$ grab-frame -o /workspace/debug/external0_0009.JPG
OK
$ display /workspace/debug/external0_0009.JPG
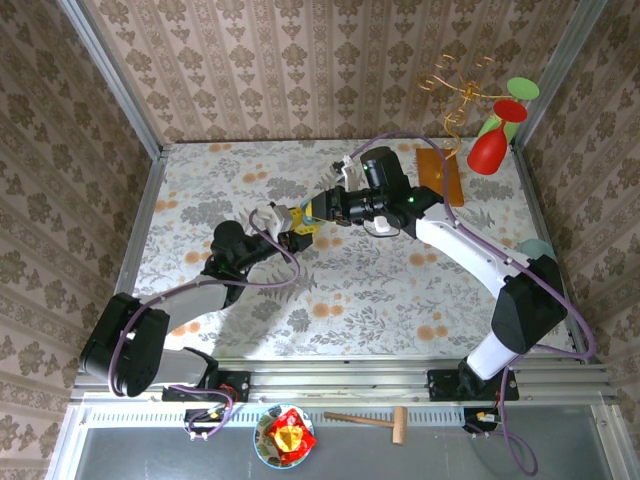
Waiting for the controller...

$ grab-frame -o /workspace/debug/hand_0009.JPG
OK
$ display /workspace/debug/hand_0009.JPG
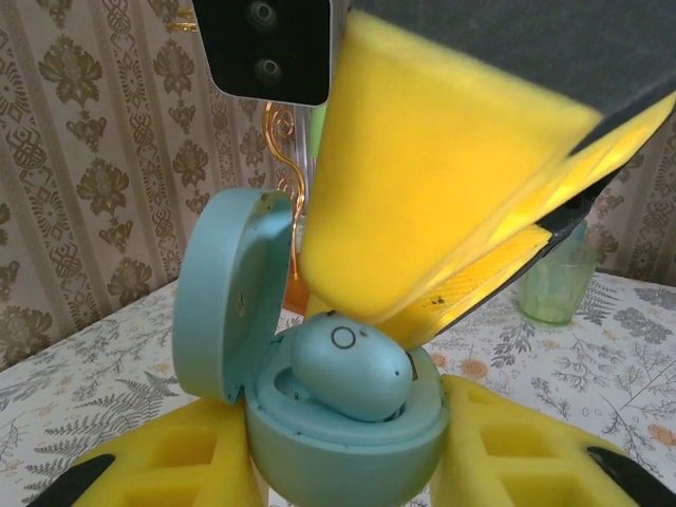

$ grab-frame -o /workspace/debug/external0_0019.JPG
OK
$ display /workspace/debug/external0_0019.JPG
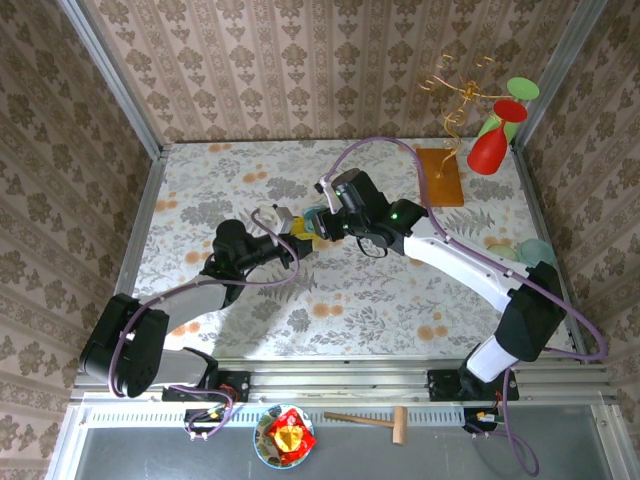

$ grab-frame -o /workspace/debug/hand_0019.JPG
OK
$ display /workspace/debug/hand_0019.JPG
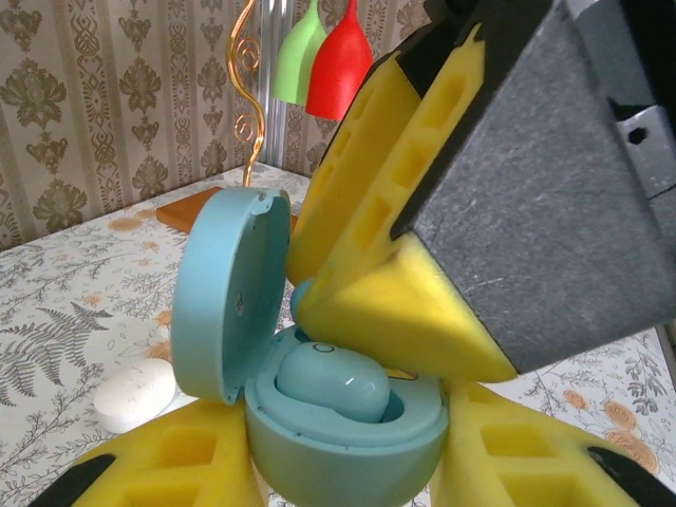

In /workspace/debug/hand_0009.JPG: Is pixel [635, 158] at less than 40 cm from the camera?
no
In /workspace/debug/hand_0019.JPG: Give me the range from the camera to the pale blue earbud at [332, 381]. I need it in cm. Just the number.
7.1
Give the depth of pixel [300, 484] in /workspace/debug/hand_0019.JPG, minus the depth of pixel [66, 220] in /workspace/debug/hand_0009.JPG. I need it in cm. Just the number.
-42.4
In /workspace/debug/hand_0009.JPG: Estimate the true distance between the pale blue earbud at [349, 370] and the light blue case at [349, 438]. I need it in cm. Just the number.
1.0
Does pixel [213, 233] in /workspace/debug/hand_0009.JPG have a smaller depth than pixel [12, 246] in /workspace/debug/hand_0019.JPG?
yes
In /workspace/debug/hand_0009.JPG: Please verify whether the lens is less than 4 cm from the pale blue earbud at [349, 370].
no
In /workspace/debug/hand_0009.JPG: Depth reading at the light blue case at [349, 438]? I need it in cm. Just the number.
6.2
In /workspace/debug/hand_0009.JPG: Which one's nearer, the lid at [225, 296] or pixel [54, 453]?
lid at [225, 296]
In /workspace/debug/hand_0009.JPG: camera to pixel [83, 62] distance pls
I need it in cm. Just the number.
47.3
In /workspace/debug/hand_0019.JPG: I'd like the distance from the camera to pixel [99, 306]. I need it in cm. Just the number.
40.6
